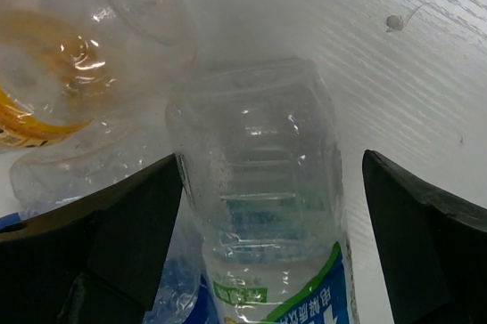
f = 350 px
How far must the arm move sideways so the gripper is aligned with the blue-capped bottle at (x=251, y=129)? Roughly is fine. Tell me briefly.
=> Maybe 0.01 m to the left.
